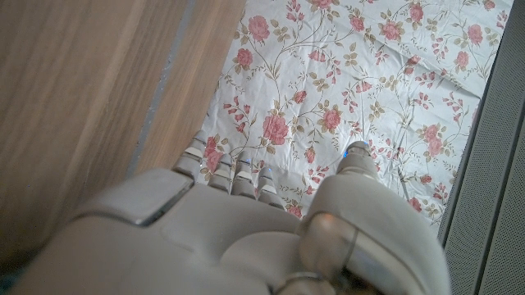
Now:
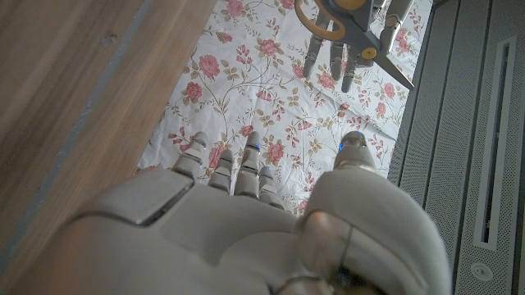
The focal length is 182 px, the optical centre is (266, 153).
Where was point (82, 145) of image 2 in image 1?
[165, 105]
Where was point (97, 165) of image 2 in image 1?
[173, 128]
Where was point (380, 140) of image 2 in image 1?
[458, 99]
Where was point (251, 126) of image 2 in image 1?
[304, 91]
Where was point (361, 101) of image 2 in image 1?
[435, 52]
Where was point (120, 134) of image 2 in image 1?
[189, 99]
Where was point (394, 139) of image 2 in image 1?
[478, 97]
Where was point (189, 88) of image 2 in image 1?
[240, 55]
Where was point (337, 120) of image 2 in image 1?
[403, 79]
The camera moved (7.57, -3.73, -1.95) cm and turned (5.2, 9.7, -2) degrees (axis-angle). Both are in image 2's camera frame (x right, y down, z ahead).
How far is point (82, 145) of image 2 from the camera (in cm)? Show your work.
In image 1: (165, 105)
Lens distortion: small
Without the rotation = (165, 105) rotated by (-5.2, -9.7, 2) degrees = (125, 113)
Parallax in x = 125 - 82 = 43 px
Pixels from centre = 125 - 266 = -141 px
Depth = (focal length * move right - pixels from centre * move ahead) / parallax = (182 * 7.57 - (-141) * (-1.95)) / 43 = (1377.74 - 274.95) / 43 = 1102.79 / 43 = 25.6 cm
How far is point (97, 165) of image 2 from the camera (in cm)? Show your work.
In image 1: (173, 128)
Lens distortion: small
Without the rotation = (173, 128) rotated by (-5.2, -9.7, 2) degrees = (132, 139)
Parallax in x = 132 - 97 = 35 px
Pixels from centre = 132 - 266 = -134 px
Depth = (focal length * move right - pixels from centre * move ahead) / parallax = (182 * 7.57 - (-134) * (-1.95)) / 35 = (1377.74 - 261.3) / 35 = 1116.44 / 35 = 31.9 cm
